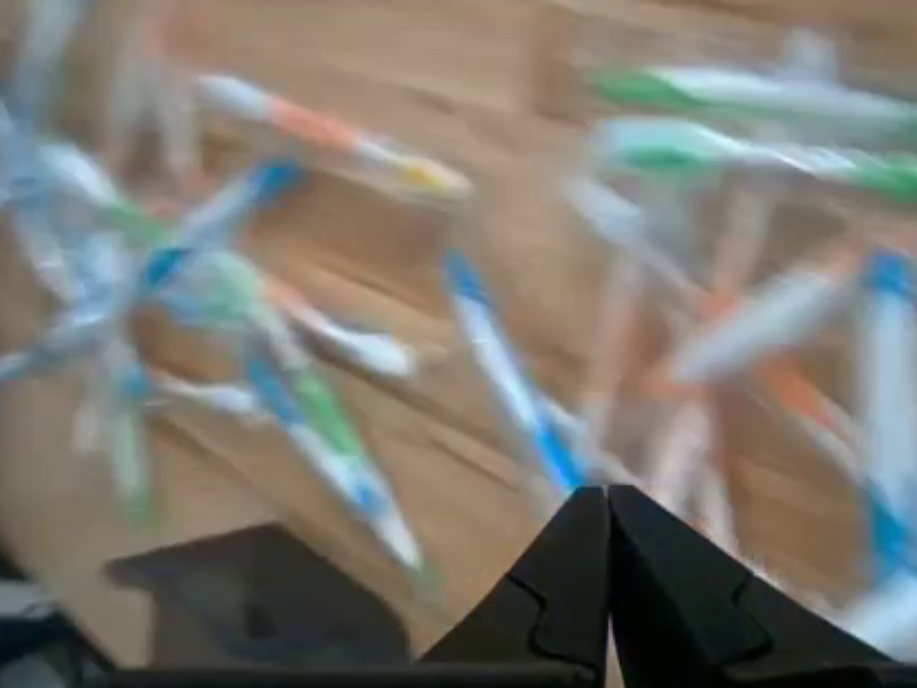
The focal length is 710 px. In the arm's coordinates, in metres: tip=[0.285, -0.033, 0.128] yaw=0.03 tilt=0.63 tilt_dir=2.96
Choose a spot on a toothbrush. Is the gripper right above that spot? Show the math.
Toothbrush: at (516, 395)
Spot straight below the gripper: (842, 361)
Offset right in the picture ~ -0.122 m
Offset up in the picture ~ -0.027 m
Picture right, in the arm's axes = (cos(yaw), sin(yaw)) = (cos(0.03), sin(0.03)) = (1.000, 0.030)
Picture up, in the arm's axes = (-sin(yaw), cos(yaw)) = (-0.030, 1.000)
Move = offset right * picture right + offset up * picture up = -0.122 * (1.000, 0.030) + (-0.027) * (-0.030, 1.000) = (-0.121, -0.031) m
Target = tip + move = (0.285, -0.033) + (-0.121, -0.031) = (0.164, -0.064) m
Distance to move = sqrt((-0.121)**2 + (-0.031)**2) = 0.125 m
Lined up (within 0.02 m)? 0.125 >= 0.02, so no
